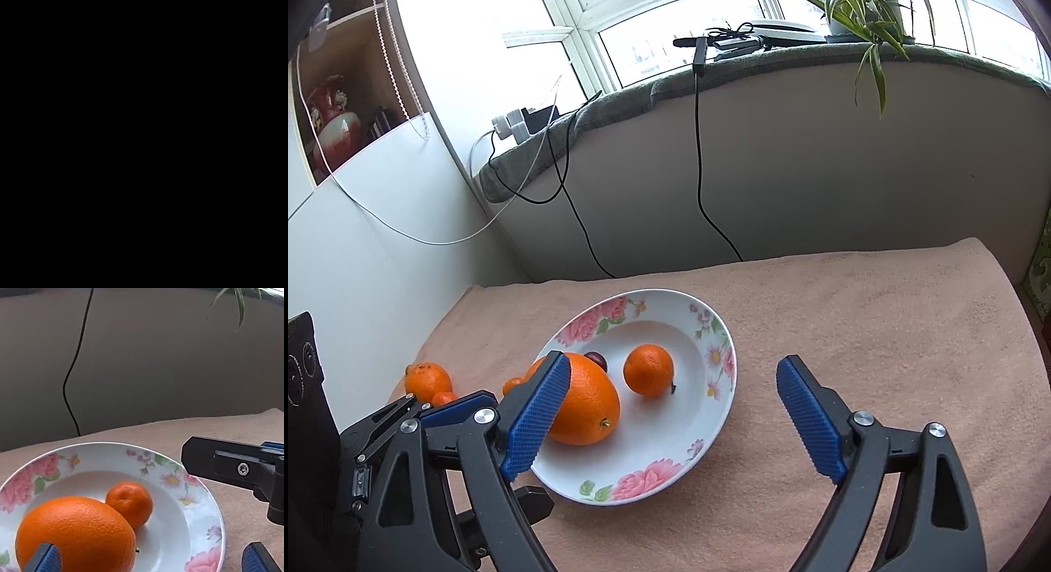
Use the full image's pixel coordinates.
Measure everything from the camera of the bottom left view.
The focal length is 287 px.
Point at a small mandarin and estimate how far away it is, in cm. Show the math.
Position in the image: (130, 504)
Opposite edges: (114, 485), (149, 517)
Size in the image = √((149 − 114)² + (517 − 485)²) = 47 px
True size ≈ 3.7 cm
Depth = focal length × true size ÷ size in the image = 287 × 3.7 ÷ 47 = 22.6 cm
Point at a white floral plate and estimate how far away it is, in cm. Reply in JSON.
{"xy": [199, 533], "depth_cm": 21.3}
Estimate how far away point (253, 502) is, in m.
0.28
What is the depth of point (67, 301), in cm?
34.2
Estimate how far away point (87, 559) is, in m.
0.15
